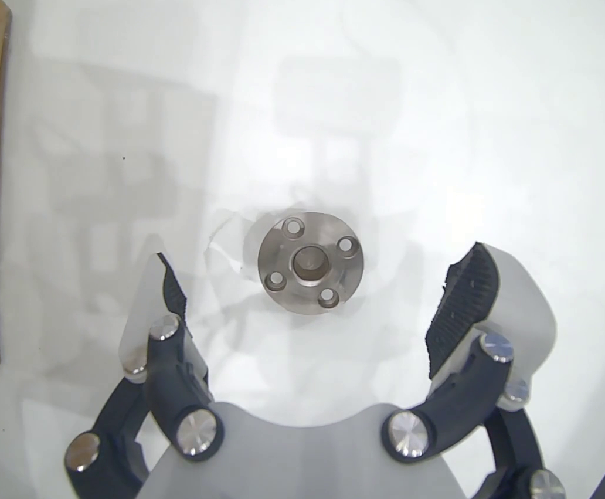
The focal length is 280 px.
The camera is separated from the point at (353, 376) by 18.6cm.
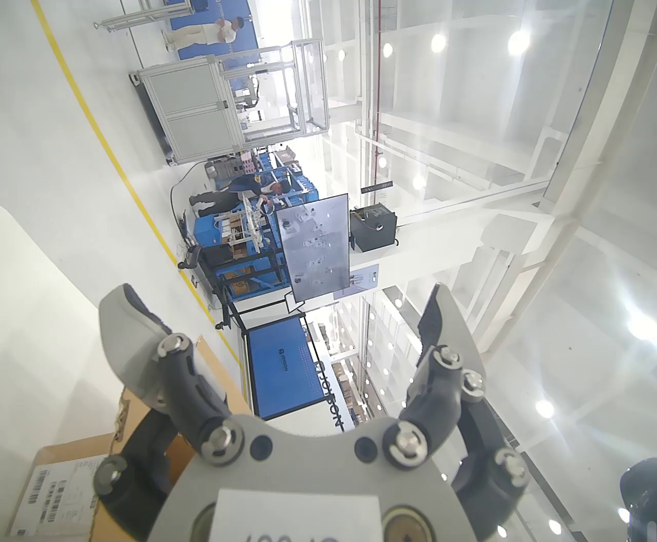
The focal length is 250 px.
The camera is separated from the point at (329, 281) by 314.9cm.
